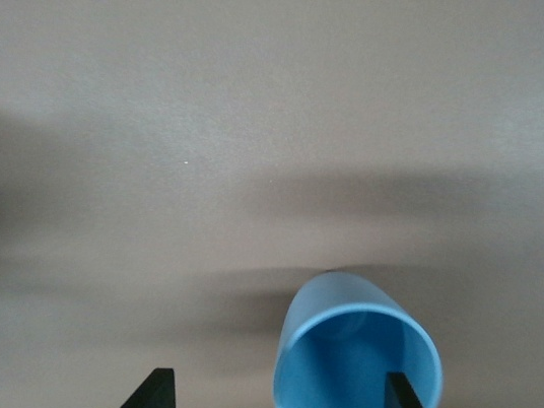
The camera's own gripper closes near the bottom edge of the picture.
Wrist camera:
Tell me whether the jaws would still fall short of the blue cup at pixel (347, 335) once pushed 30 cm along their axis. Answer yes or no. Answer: no
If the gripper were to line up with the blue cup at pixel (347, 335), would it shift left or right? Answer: It's right for the blue cup at pixel (347, 335).
